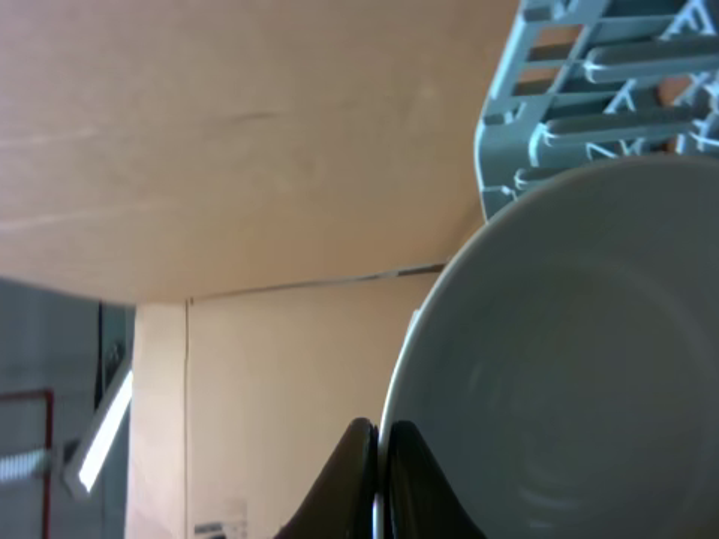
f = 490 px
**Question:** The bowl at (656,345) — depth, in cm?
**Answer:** I'd say 12.0 centimetres.

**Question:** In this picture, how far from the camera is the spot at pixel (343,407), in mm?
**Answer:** I'd estimate 1189 millimetres.

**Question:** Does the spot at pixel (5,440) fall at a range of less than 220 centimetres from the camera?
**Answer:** No.

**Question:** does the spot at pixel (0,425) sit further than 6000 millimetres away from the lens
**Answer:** No.

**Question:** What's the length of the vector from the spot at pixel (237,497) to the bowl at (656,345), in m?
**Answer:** Around 1.219 metres.

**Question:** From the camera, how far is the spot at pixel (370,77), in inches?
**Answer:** That's 16.0 inches.

